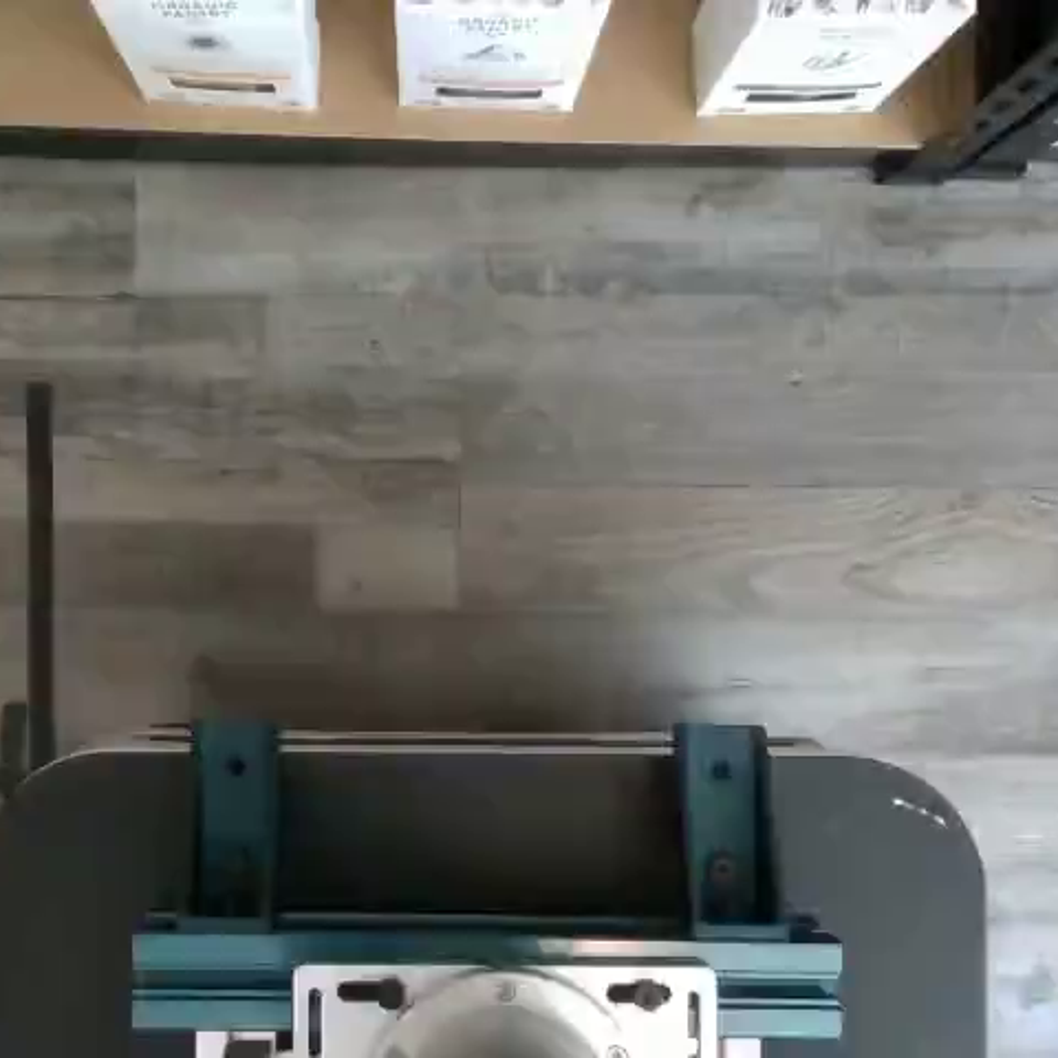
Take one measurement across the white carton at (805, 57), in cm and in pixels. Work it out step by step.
Actual span: about 14.8 cm
Edge pixels: (695, 57), (926, 57)
Apparent span = 926 - 695 = 231 px
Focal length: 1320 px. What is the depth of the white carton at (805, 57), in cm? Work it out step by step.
Depth = focal length * actual span / apparent span = 1320 * 14.8 / 231 = 84.6 cm
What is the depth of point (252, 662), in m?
0.991
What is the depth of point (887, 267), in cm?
98.4
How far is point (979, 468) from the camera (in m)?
0.982
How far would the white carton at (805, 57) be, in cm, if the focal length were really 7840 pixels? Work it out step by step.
Depth = focal length * actual span / apparent span = 7840 * 14.8 / 231 = 502.3 cm
